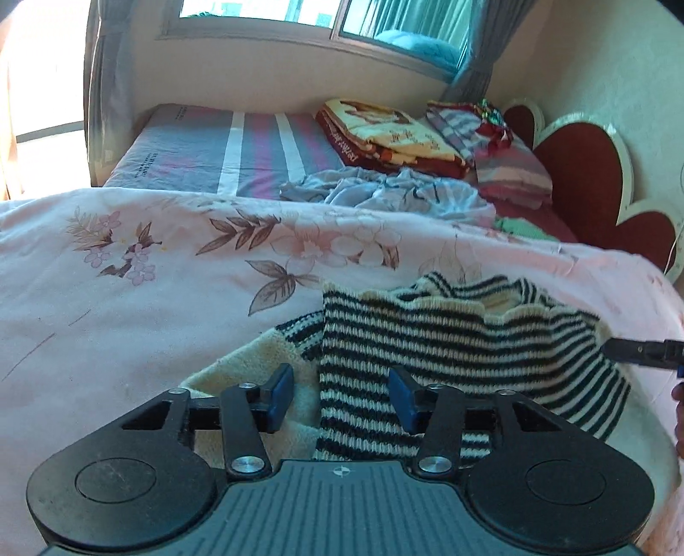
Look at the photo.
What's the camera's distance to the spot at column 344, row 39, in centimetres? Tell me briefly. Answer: 125.9 cm or so.
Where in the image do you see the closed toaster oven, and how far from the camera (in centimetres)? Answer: No closed toaster oven in view, so I can't say.
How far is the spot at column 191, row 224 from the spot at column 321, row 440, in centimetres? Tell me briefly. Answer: The distance is about 18.4 cm.
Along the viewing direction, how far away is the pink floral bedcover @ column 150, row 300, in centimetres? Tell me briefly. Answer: It's about 17.7 cm away.
